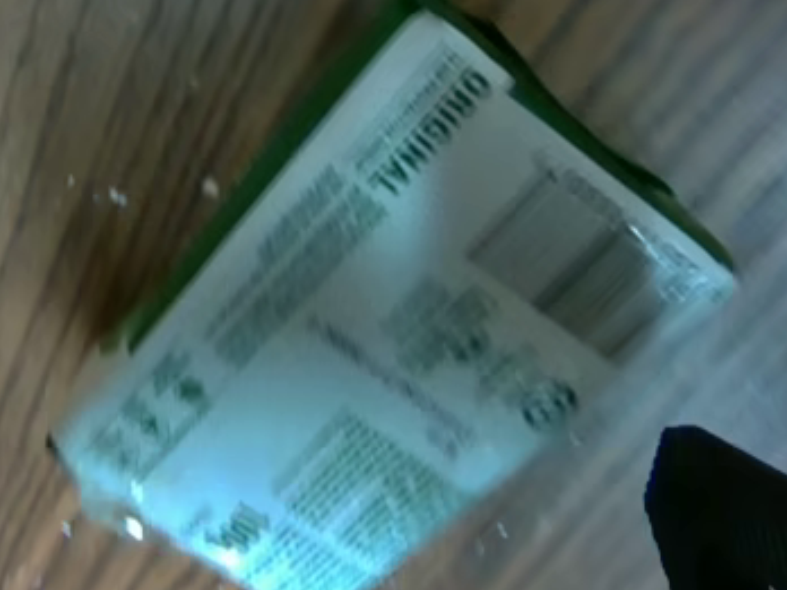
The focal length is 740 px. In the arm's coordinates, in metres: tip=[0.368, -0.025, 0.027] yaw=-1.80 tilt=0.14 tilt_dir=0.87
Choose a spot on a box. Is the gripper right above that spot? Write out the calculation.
Box: pixel (442, 261)
Spot straight below the gripper: (297, 432)
Gap right in the image ~ 0.018 m
Gap up in the image ~ 0.028 m
Image right, in the arm's axes = (cos(yaw), sin(yaw)) = (cos(-1.80), sin(-1.80)) = (-0.227, -0.974)
Image up, in the arm's axes = (-sin(yaw), cos(yaw)) = (0.974, -0.227)
Move = gap right * image right + gap up * image up = 0.018 * (-0.227, -0.974) + 0.028 * (0.974, -0.227) = (0.023, -0.024) m
Target = tip + move = (0.368, -0.025) + (0.023, -0.024) = (0.391, -0.049) m
Distance to move = sqrt(0.023**2 + (-0.024)**2) = 0.033 m
Lined up (within 0.02 m)? 0.033 >= 0.02, so no
